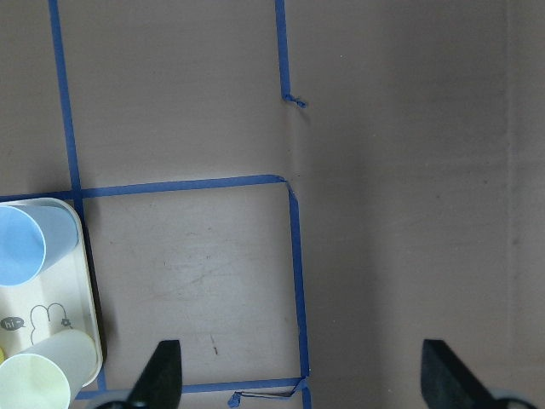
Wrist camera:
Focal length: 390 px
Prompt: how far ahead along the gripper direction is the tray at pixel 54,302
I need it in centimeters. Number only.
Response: 28.8

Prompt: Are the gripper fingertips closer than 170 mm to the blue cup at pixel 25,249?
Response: No.

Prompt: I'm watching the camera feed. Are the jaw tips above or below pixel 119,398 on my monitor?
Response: Above.

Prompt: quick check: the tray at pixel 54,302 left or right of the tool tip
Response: left

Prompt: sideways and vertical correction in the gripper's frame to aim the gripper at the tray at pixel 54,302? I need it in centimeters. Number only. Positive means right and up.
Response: (-26.8, -8.6)

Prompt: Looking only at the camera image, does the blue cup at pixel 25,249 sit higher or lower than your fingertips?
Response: Higher.

